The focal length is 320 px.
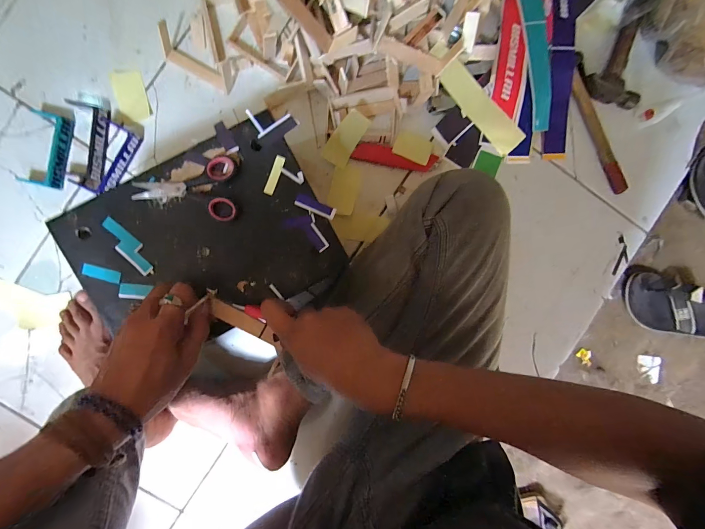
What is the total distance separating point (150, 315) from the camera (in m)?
0.295

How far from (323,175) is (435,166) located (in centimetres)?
17.8

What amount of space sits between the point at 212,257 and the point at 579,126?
0.585m

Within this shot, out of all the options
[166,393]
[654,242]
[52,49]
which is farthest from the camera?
[654,242]

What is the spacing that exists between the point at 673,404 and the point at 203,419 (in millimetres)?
956

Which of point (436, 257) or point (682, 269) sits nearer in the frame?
point (436, 257)

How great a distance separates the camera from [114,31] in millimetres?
462

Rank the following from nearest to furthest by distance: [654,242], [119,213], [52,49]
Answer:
[119,213] → [52,49] → [654,242]

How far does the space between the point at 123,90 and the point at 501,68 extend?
1.852ft

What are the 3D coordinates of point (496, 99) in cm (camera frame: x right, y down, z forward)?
(21.8, -25.0, 48.0)

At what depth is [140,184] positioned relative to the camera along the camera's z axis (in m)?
0.353

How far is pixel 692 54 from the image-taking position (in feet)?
1.461

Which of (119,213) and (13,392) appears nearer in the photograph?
(119,213)

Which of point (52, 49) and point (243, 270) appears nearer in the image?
point (243, 270)

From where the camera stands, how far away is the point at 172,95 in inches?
18.86

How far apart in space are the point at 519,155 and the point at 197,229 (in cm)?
48.9

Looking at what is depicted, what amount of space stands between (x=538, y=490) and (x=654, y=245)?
55.1 cm

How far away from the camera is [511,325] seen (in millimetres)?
533

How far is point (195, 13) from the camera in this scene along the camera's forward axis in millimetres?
469

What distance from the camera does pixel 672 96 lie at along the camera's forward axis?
498 mm

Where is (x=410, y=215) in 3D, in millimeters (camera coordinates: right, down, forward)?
(75, -64, 410)

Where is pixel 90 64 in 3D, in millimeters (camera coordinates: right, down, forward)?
(-387, -295, 466)

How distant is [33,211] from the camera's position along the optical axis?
467 mm
